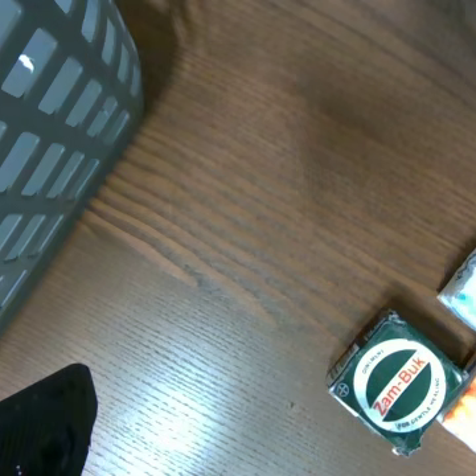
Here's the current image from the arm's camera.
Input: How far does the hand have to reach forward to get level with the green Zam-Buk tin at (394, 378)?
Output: Something like 12.6 centimeters.
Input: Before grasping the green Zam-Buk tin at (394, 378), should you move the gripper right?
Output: yes
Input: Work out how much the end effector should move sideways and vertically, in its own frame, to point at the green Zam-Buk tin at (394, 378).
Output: The gripper should go 5.8 centimeters right and 11.9 centimeters down.
